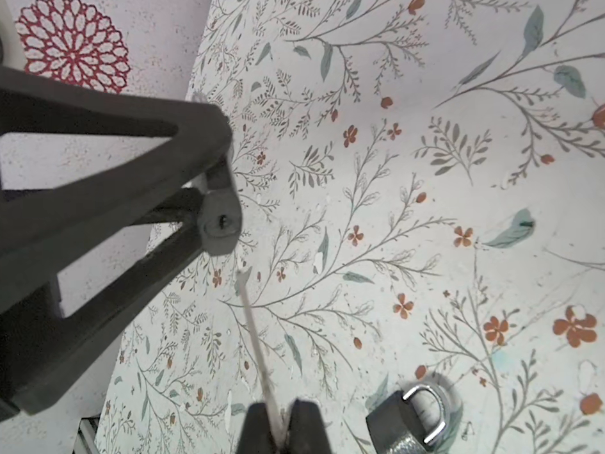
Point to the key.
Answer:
(255, 340)

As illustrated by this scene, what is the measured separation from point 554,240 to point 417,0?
200 mm

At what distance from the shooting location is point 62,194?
92mm

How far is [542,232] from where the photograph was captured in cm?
22.1

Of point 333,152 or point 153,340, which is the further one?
point 153,340

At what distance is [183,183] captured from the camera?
0.11 metres

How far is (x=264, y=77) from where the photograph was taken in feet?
1.57

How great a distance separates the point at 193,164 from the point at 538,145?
0.637ft

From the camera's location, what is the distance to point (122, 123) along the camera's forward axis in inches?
4.51

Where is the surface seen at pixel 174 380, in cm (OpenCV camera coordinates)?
(-14.0, 15.2, 47.7)

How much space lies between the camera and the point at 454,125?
0.891 ft

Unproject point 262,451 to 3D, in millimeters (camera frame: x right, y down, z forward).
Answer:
(-7, 37, 81)

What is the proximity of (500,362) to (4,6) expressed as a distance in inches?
10.40

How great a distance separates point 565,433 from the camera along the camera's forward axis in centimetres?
19.9

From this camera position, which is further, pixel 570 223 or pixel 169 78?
pixel 169 78

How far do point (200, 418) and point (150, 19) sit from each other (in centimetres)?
59.2

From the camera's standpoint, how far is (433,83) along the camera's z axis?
0.29 metres

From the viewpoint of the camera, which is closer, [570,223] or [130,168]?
[130,168]
